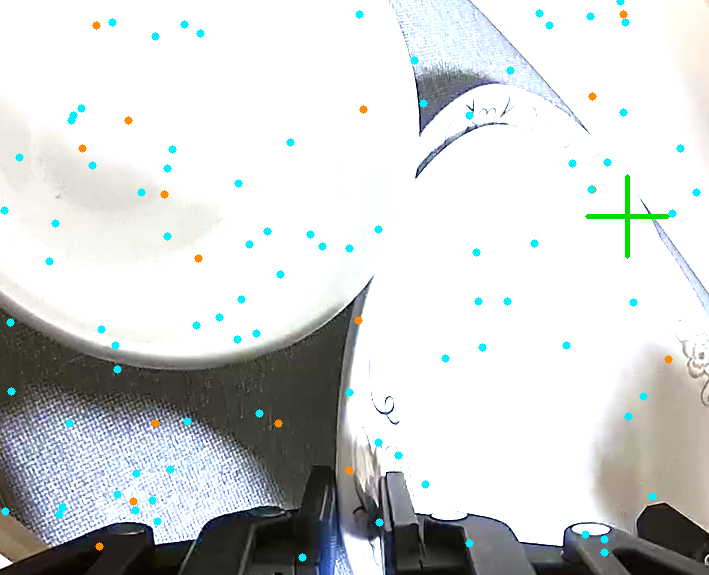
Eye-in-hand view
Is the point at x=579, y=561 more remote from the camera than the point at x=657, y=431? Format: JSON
{"value": false}
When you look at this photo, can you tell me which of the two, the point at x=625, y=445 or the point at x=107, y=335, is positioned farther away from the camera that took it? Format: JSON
{"value": "point at x=625, y=445"}
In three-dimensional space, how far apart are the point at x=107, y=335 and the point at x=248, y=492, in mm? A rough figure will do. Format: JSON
{"value_mm": 90}
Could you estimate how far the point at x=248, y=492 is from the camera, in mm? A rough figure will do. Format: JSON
{"value_mm": 179}
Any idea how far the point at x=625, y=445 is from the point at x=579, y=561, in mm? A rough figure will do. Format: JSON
{"value_mm": 214}
